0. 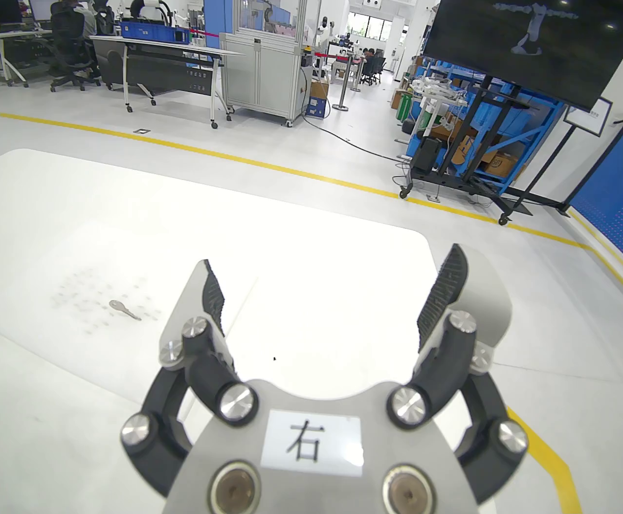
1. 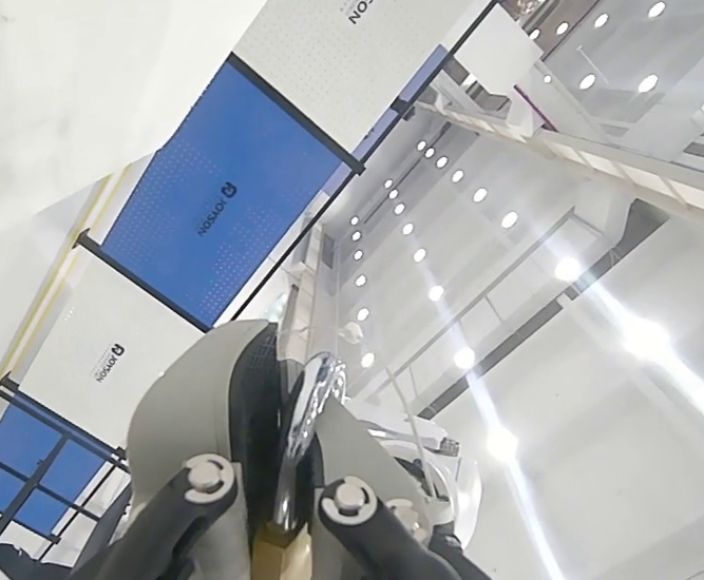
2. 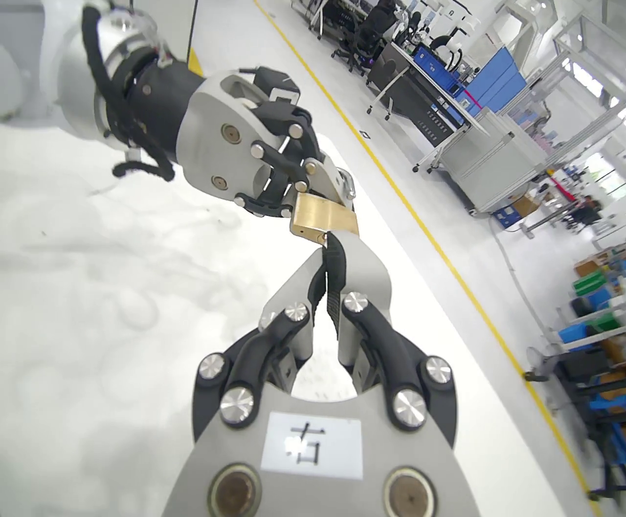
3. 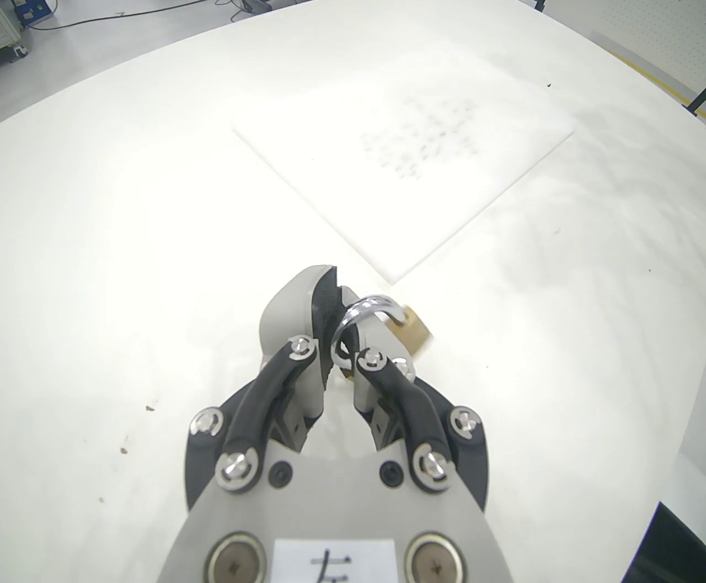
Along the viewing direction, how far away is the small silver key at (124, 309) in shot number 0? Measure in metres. 0.29 m
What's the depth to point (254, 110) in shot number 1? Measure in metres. 3.14 m
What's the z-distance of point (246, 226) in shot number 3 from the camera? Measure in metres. 0.19 m
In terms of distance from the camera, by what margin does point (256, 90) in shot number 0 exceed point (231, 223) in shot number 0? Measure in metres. 2.34 m
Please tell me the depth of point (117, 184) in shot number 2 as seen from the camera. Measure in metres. 0.29 m
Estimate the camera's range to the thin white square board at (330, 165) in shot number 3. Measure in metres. 0.22 m
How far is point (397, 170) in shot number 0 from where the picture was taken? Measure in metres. 2.50 m
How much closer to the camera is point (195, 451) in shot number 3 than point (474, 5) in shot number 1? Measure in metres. 2.80 m
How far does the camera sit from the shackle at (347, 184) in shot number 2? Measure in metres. 0.17 m
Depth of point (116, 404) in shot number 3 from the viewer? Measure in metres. 0.14 m
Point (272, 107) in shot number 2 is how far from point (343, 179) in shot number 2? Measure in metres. 0.07 m
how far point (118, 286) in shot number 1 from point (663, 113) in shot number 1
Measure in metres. 9.01 m
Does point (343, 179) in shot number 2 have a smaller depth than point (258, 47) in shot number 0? yes
